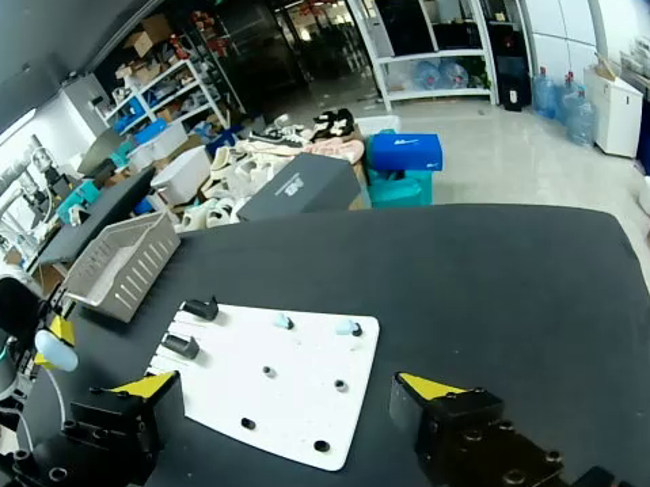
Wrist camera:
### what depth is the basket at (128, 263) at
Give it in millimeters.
about 429 mm

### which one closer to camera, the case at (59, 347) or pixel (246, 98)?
the case at (59, 347)

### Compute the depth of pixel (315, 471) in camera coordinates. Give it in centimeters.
about 19.3 cm

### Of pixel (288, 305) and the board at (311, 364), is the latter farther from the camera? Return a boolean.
false

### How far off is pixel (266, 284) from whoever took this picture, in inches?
about 15.1 in

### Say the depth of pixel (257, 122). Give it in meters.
about 3.637 m

